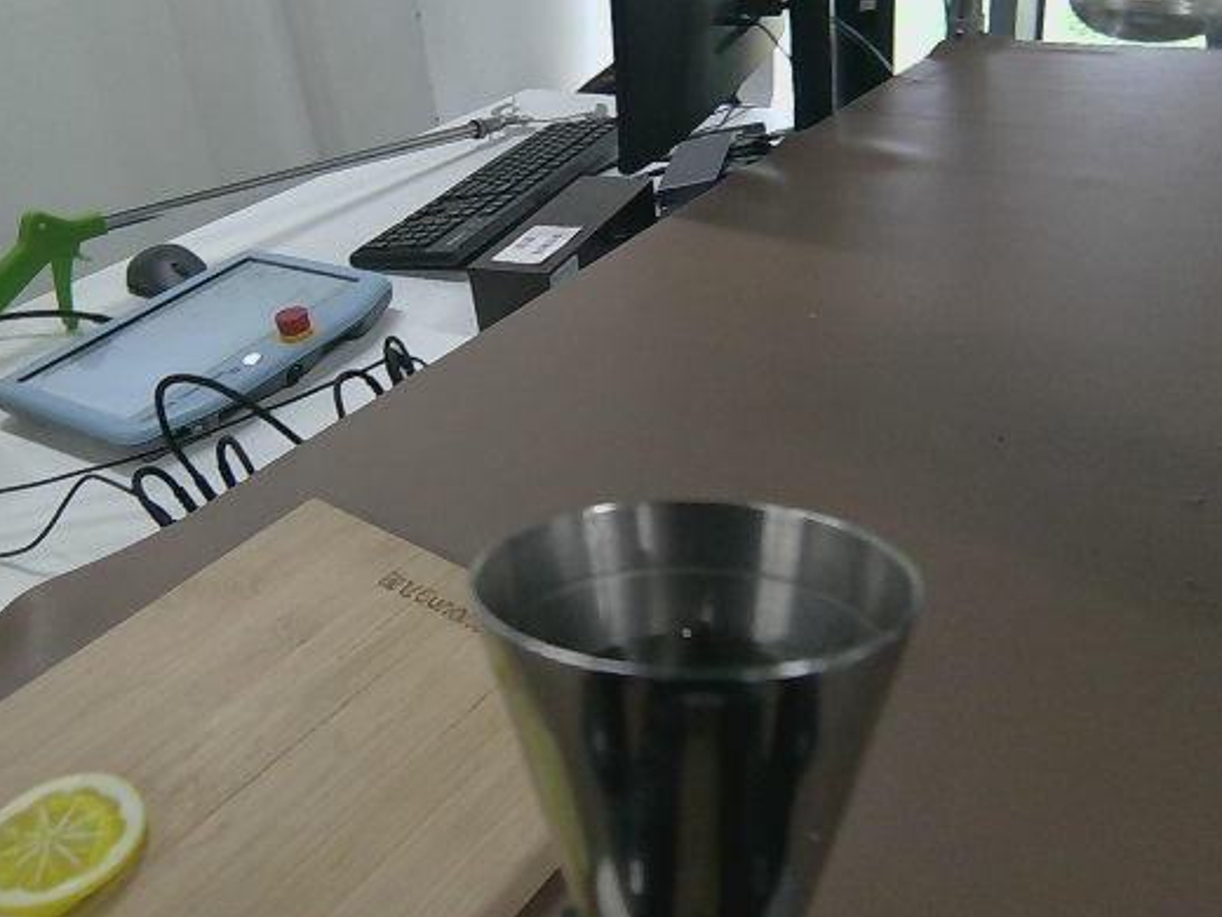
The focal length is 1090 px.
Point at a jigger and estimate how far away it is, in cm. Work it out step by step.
Pixel: (696, 715)
Opposite edges: (511, 719), (880, 719)
Apparent size = 880 − 511 = 369 px
True size ≈ 3.6 cm
Depth = focal length × true size / apparent size = 1090 × 3.6 / 369 = 10.6 cm
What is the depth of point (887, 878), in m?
0.347
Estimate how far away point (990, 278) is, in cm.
70.6
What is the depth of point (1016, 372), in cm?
60.3
